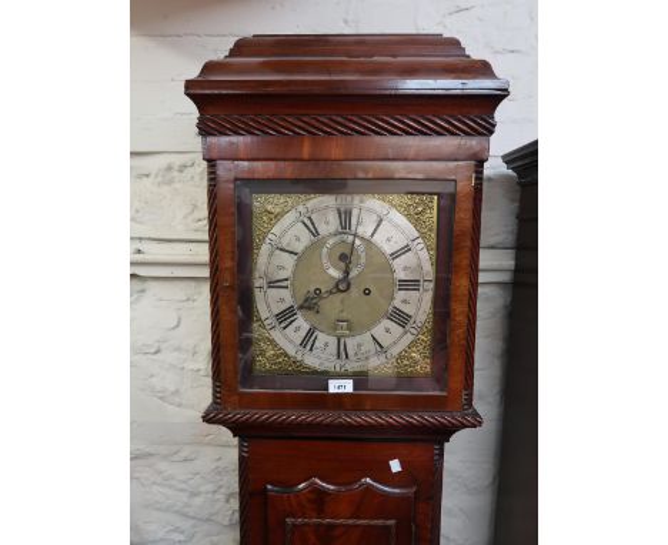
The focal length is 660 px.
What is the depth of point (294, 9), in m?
1.358
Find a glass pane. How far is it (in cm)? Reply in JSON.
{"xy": [343, 283], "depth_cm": 108.1}
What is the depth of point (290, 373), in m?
1.098
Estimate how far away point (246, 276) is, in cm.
107.3
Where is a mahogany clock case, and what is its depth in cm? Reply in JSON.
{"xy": [354, 146], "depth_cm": 103.4}
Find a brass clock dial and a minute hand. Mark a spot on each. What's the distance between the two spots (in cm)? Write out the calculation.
Brass clock dial: at (343, 283), depth ≈ 108.1 cm
Minute hand: at (351, 247), depth ≈ 107.3 cm
Offset in the image plane ≈ 6.0 cm
Depth offset = 108.1 − 107.3 = 0.8 cm
Straight-line distance = √(offset in the image plane² + depth offset²) = √(6.0² + 0.8²) = 6.1 cm
